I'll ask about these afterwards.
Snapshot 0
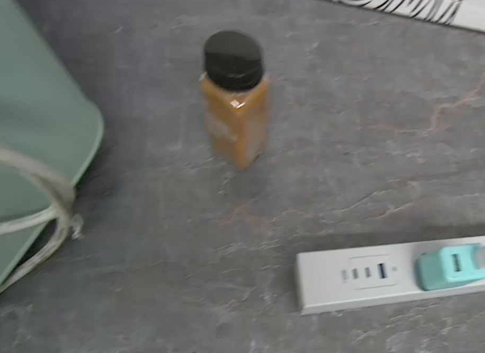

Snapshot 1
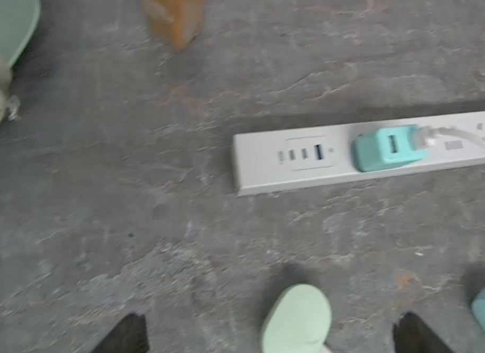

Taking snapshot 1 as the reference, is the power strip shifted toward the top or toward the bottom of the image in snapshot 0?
toward the bottom
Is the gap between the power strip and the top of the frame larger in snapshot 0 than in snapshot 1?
yes
